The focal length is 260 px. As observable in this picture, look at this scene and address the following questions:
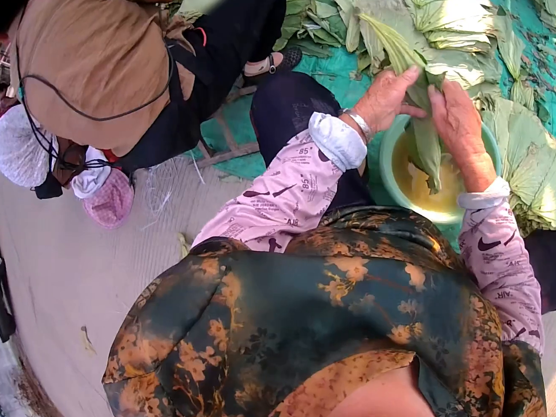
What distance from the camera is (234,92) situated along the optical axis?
2.593 feet

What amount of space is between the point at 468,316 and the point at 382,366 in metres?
0.110

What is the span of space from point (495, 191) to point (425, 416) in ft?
0.886

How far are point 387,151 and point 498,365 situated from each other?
0.615m

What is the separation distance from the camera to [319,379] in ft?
0.479

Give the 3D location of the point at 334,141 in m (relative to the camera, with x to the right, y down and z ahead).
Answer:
(0.067, -0.082, 0.304)

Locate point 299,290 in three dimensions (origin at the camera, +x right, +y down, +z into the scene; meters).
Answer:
(0.017, 0.070, 0.213)

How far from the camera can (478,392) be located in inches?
4.79

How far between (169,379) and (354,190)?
1.214 feet

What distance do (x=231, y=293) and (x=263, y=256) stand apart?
2.16 inches

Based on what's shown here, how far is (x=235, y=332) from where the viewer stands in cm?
17.0

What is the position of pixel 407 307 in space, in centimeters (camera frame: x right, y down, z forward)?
(11.7, 9.3, 20.6)

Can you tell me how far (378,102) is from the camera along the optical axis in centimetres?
29.5

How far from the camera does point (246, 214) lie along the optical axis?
0.310 metres

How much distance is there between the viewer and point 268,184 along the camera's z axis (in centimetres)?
32.5

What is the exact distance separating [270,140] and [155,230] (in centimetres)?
84.5

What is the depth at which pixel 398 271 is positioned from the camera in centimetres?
21.6

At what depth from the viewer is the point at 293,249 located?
291 millimetres
